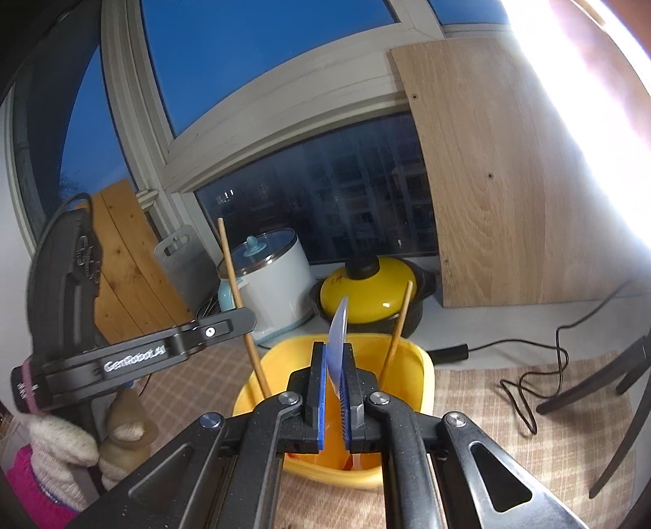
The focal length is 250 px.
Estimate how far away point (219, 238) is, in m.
0.693
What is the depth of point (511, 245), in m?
0.287
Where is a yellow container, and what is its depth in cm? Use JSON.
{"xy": [410, 377], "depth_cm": 17.2}
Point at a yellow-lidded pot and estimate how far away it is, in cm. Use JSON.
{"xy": [374, 283], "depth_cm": 33.4}
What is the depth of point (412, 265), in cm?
37.1
